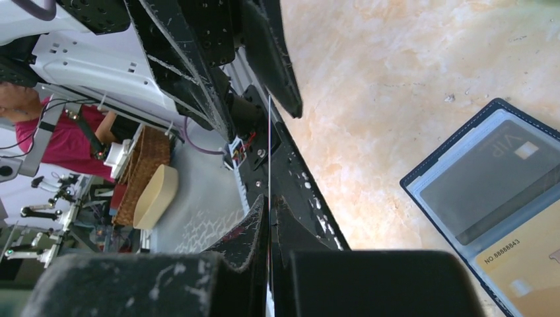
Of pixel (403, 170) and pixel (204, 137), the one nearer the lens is pixel (403, 170).
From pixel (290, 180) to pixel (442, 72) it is 21.9 centimeters.
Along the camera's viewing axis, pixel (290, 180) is 39.6 centimeters out.
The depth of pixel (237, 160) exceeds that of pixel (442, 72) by 24.8 centimeters.
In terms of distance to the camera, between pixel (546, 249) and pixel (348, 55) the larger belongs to pixel (348, 55).
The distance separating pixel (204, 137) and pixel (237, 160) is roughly 20.4 centimeters.
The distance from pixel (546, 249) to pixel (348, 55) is 30.0 centimeters.
